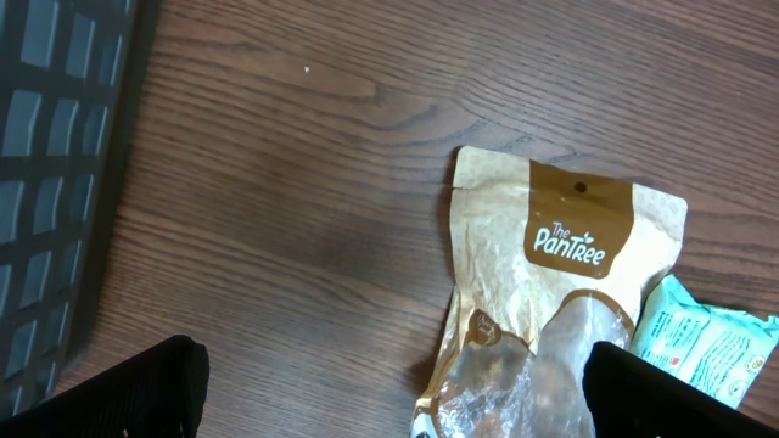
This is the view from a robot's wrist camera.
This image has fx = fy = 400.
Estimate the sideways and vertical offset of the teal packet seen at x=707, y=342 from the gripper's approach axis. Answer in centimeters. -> right by 19.5 centimeters, then down by 10.1 centimeters
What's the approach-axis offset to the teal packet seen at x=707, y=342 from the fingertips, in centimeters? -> 11.2 centimeters
